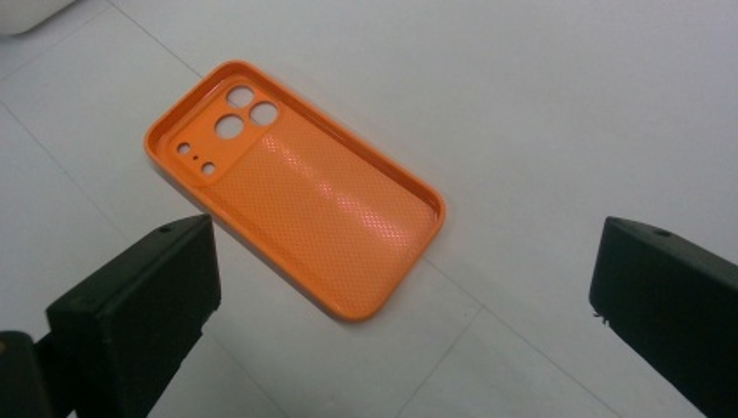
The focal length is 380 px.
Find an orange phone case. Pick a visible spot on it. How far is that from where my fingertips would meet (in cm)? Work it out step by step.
Where the fingertips would meet: at (398, 230), depth ≈ 11.2 cm
Orange phone case: at (296, 188), depth ≈ 19.7 cm
Ahead = object depth - fingertip depth = 19.7 - 11.2 = 8.5 cm
Right of the fingertips ≈ -4.6 cm
Down from the fingertips ≈ -1.7 cm
Distance = √(ahead² + right² + down²) = √(8.5² + (-4.6)² + (-1.7)²) = 9.8 cm
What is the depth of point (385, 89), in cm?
22.0
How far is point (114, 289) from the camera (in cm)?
6.0
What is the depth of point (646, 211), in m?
0.187
